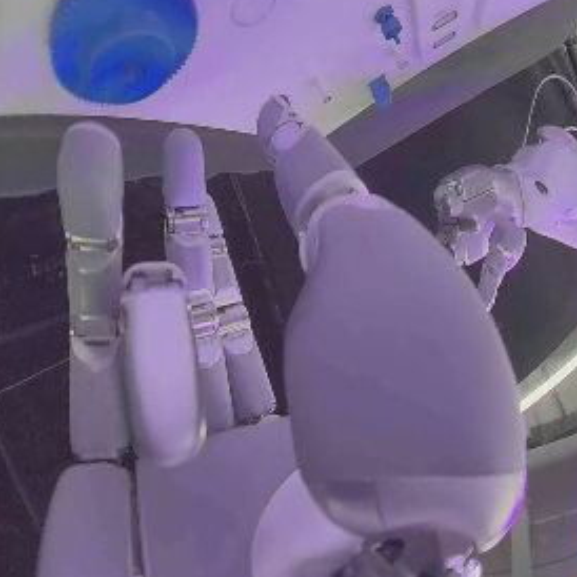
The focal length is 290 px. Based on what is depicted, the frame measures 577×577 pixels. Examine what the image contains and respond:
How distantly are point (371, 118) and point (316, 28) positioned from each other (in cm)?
27.2

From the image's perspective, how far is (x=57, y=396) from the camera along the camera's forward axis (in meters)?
0.484

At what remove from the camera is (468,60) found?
0.288 m

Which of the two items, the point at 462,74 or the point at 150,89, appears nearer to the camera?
the point at 150,89

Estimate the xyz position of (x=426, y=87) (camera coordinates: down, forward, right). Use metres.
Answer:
(-0.227, 0.336, 0.200)

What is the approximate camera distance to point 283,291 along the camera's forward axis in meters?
0.906

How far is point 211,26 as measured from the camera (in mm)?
108

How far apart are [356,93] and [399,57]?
0.246 feet

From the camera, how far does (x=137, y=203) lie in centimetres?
63.8

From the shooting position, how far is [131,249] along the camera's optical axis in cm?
62.2

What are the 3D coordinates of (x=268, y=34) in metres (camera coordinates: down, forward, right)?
(-0.113, 0.132, -0.011)

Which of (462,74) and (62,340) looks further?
(62,340)

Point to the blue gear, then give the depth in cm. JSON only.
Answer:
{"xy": [123, 26], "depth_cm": 6.9}

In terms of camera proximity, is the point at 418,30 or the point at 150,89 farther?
the point at 418,30

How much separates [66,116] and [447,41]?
0.306m

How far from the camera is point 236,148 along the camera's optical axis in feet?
0.882

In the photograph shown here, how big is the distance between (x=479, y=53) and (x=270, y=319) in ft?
2.558

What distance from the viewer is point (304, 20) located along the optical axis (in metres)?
0.132
